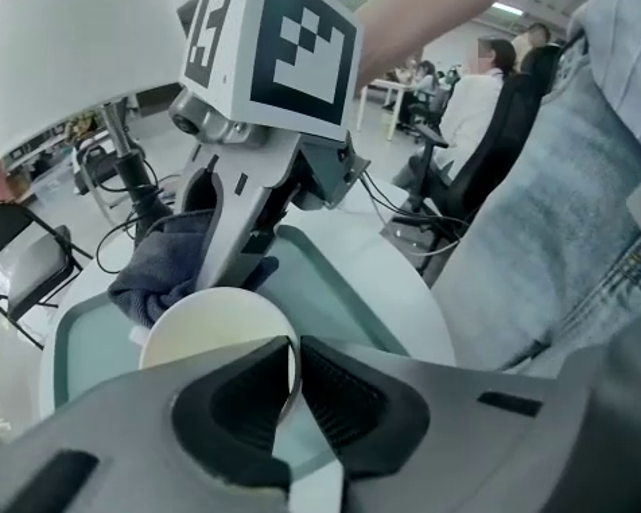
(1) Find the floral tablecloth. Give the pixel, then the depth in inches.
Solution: not in view
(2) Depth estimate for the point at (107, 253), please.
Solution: roughly 8.1 inches
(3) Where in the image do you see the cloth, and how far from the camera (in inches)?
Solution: (166, 265), 4.1 inches
